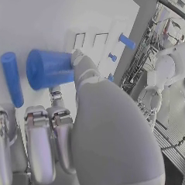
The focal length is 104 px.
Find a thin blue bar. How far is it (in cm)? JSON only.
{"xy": [11, 79], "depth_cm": 8.5}
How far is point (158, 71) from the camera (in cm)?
32.1
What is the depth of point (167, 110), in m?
0.728
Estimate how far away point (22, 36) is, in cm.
8.1
